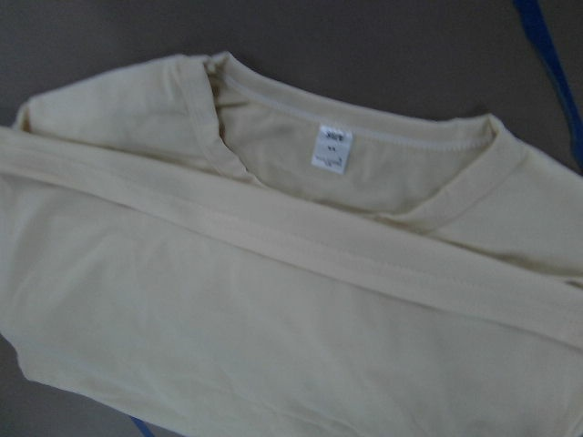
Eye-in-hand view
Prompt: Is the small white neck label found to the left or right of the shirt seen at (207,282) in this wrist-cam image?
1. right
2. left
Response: 1

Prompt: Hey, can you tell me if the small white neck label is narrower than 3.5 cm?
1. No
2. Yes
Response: 2

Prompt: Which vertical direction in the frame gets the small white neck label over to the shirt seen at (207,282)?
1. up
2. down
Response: 2

